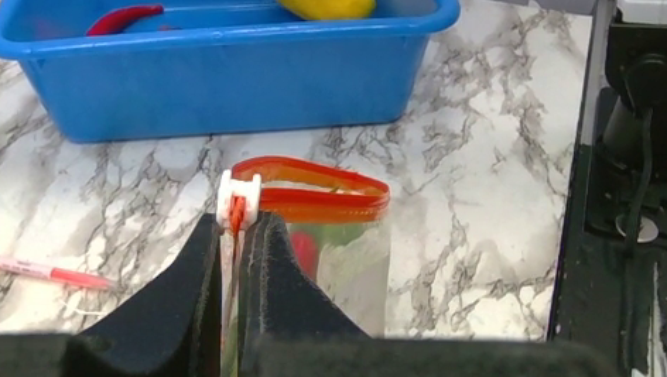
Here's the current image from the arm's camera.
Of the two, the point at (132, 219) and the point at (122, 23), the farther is the point at (122, 23).
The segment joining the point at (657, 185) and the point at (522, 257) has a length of 14 centimeters.
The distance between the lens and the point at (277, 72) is 51 centimeters.
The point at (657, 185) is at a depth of 53 centimeters.
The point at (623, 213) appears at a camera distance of 50 centimeters.
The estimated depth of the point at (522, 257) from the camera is 48 centimeters.
